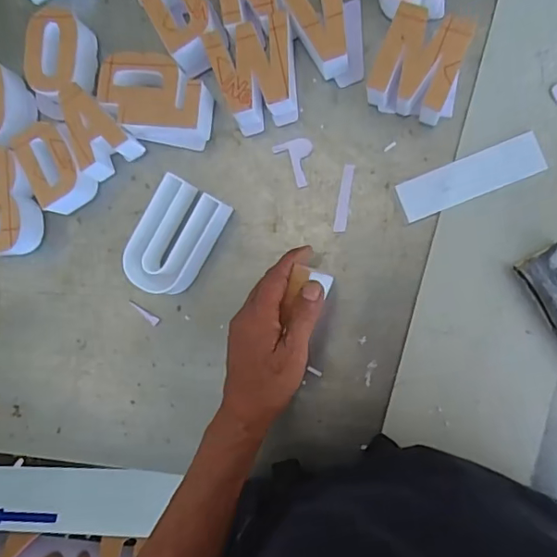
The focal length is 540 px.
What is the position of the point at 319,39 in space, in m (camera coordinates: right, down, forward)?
(0.038, -0.220, 0.495)

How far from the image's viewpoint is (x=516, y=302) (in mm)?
502

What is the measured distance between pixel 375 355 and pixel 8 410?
399mm

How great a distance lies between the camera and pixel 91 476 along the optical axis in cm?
139.2

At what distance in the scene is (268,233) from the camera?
0.54 metres

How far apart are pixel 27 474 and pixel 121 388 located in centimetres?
103.1

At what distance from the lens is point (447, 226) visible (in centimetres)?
51.1

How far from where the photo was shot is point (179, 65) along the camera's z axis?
52.9 cm

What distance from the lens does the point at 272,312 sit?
441 millimetres

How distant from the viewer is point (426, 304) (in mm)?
514

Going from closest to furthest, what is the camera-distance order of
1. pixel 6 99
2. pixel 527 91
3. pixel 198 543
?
pixel 198 543 → pixel 527 91 → pixel 6 99

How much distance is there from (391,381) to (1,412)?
1.383ft

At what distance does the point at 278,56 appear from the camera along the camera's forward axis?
19.79 inches

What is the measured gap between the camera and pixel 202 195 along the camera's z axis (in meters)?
0.52

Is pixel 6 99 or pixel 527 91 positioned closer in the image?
pixel 527 91

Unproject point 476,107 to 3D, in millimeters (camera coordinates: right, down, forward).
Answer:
(188, -162, 511)

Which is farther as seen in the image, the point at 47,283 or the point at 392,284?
the point at 47,283

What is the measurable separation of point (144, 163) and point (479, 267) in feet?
1.16

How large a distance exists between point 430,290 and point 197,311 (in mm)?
233

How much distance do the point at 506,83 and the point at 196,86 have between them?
29.3 cm

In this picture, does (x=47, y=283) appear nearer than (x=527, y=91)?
No

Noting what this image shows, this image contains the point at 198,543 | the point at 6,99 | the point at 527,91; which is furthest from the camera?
the point at 6,99

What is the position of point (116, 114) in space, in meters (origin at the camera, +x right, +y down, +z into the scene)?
(-0.159, -0.161, 0.529)
